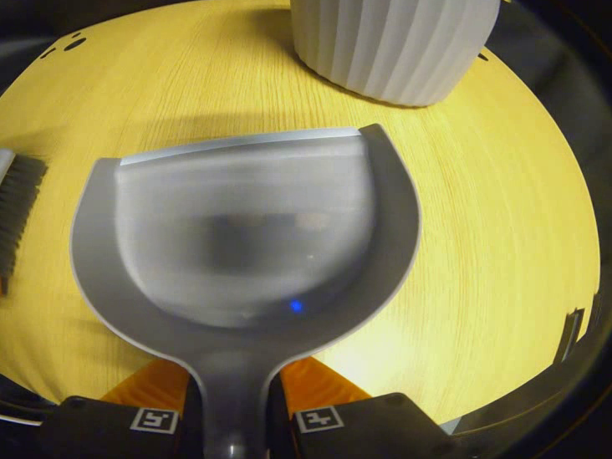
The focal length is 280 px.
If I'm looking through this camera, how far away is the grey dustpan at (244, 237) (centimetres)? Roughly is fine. I'd say 15 centimetres.
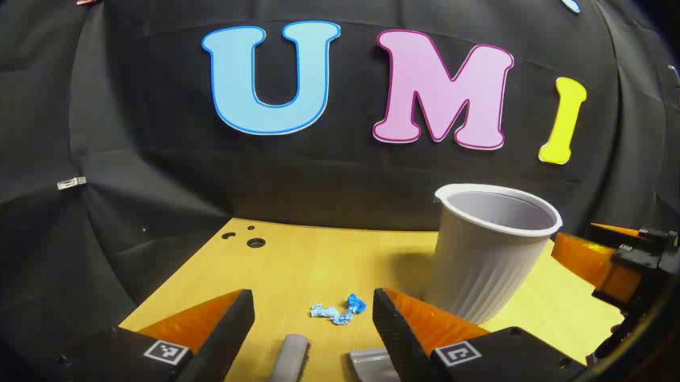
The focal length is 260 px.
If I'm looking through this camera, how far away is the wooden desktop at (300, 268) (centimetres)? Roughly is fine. I'd say 56 centimetres.
